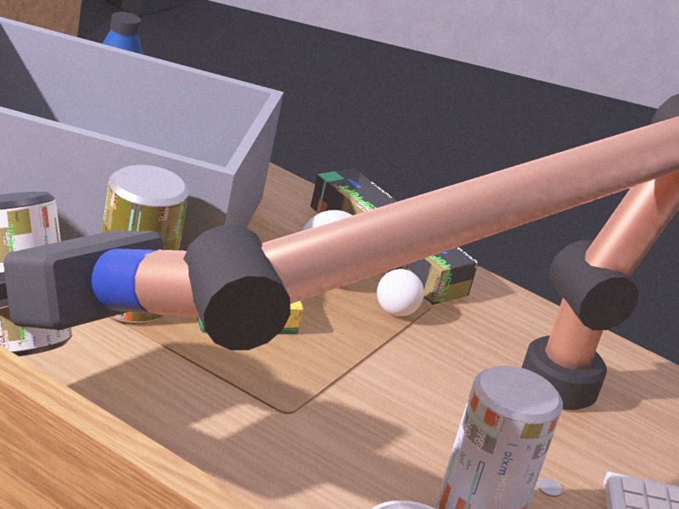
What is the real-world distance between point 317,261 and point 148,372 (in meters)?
0.310

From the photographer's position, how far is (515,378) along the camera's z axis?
3.295ft

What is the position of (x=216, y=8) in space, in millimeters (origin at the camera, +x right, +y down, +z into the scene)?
(-371, -745, 4201)

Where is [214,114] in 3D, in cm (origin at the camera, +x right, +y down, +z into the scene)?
(-12.4, -13.8, 137.7)

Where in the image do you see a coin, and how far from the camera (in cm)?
(550,487), 110.2 cm

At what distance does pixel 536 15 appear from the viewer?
414.0cm

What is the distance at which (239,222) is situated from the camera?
1.304 meters

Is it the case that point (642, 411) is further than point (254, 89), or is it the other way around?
point (254, 89)

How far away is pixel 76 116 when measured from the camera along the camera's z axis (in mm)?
1405

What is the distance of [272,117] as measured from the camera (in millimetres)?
1335

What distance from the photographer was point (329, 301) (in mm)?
1275

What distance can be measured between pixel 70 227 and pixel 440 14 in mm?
3063

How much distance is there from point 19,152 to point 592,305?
51.2cm

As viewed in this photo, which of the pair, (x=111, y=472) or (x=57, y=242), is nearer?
(x=111, y=472)

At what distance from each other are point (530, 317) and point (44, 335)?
1.712 feet

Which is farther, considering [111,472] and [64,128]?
[64,128]

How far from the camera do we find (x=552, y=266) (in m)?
1.189

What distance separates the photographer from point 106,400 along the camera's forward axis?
1.084 metres
